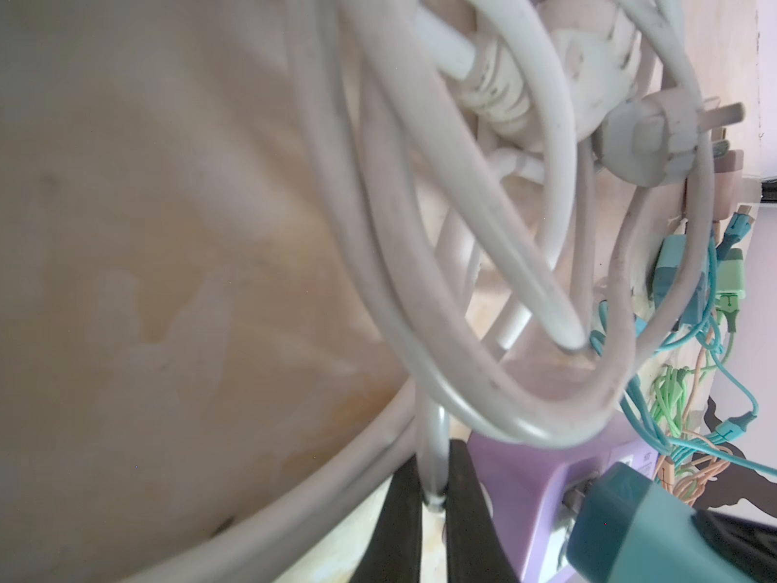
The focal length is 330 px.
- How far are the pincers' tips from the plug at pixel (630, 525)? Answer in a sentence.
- From the fingertips, the distance to the plug at pixel (630, 525) comes to 6.0 centimetres.
